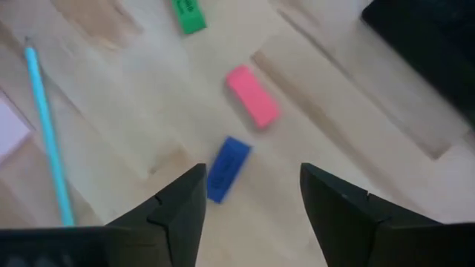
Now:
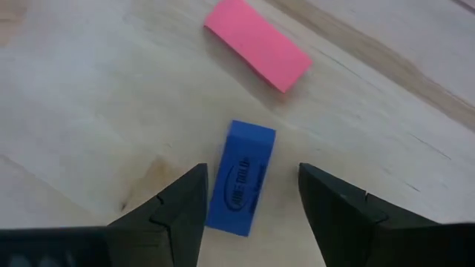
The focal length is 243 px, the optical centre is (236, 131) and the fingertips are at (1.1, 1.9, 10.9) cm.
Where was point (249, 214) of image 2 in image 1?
[225, 192]
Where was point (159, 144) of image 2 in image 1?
[182, 138]
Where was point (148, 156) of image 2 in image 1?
[173, 144]
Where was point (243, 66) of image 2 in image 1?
[242, 106]
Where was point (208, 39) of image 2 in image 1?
[226, 87]
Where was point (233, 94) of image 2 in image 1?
[230, 120]
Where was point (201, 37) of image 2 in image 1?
[222, 85]
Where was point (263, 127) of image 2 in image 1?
[244, 143]
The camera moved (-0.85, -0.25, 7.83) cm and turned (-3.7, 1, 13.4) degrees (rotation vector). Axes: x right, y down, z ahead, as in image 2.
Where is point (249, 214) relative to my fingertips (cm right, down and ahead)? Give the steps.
Match in image 1: (225, 192)
Lens distortion: small
With the camera's turn undone = (225, 192) rotated by (3.7, -1, -13.4) degrees = (233, 177)
Shift in y = 177 - 214 = -37 px
Pixels from centre = 177 - 131 = 46 px
Depth = (focal length × move down - pixels from centre × move ahead) / shift = (243 × (-0.25) - 46 × 7.83) / (-37) = (-60.75 - 360.18) / (-37) = -420.93 / (-37) = 11.4 cm
Right of the camera = (x - centre x) × depth / focal length = (249 - 236) × 11.4 / 243 = 0.6 cm
Down from the camera = (y - centre y) × depth / focal length = (214 - 131) × 11.4 / 243 = 3.9 cm
Offset = (right, down, depth) - fingertips = (0.6, 3.9, 11.4) - (1.1, 1.9, 10.9) = (-0.5, 2.0, 0.5) cm
Would closing now pinch that exact spot? no
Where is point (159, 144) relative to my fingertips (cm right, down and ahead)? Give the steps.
Match in image 1: (182, 138)
Lens distortion: small
With the camera's turn undone = (182, 138) rotated by (3.7, -1, -13.4) degrees = (179, 135)
Shift in x = 179 - 159 = 20 px
Pixels from centre = 179 - 236 = -57 px
Depth = (focal length × move right - pixels from centre × move ahead) / shift = (243 × (-0.85) - (-57) × 7.83) / 20 = (-206.55 - (-446.31)) / 20 = 239.76 / 20 = 12.0 cm
Right of the camera = (x - centre x) × depth / focal length = (159 - 236) × 12.0 / 243 = -3.8 cm
Down from the camera = (y - centre y) × depth / focal length = (144 - 131) × 12.0 / 243 = 0.6 cm
Offset = (right, down, depth) - fingertips = (-3.8, 0.6, 12.0) - (1.1, 1.9, 10.9) = (-4.9, -1.3, 1.1) cm
Would closing now pinch that exact spot? maybe
